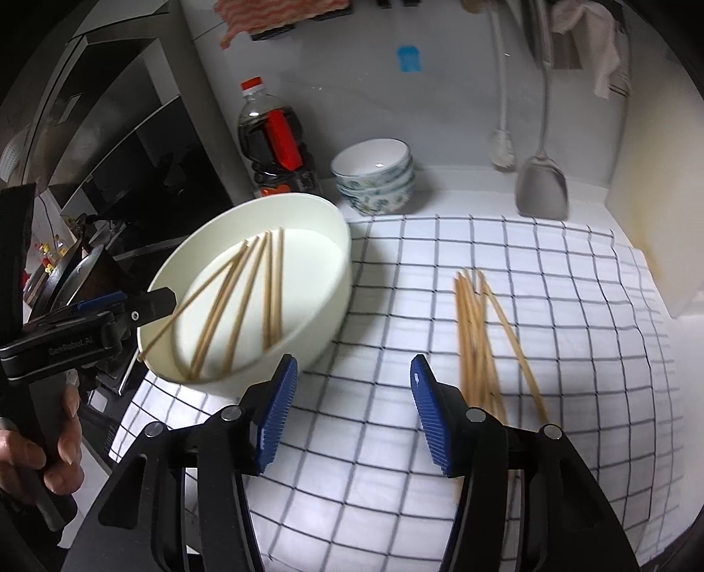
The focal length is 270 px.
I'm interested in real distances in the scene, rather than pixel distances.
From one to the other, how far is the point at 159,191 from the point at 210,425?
58.5cm

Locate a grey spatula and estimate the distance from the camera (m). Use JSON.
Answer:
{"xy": [540, 185], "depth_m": 0.296}

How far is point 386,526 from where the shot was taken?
163mm

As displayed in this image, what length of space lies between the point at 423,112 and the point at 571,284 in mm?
329

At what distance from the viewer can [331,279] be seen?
12.42 inches

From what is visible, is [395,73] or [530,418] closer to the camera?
[530,418]

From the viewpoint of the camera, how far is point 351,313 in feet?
1.007

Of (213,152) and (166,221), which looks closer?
(213,152)

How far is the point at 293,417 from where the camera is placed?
0.793 feet

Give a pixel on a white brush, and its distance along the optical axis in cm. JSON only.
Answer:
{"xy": [501, 145], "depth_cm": 33.4}

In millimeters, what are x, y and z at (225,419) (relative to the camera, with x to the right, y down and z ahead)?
(-40, 37, 73)

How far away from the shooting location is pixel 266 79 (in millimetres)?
322

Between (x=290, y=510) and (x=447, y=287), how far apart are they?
0.285 metres

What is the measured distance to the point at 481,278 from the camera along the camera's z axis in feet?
0.972

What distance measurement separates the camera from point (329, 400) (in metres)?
0.248

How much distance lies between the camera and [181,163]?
0.377 meters

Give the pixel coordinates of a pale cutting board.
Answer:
[659,211]

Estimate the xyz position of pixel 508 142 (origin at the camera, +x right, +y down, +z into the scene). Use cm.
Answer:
(24.6, -25.0, 32.5)

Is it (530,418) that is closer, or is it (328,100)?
(530,418)

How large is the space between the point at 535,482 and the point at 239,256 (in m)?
0.413
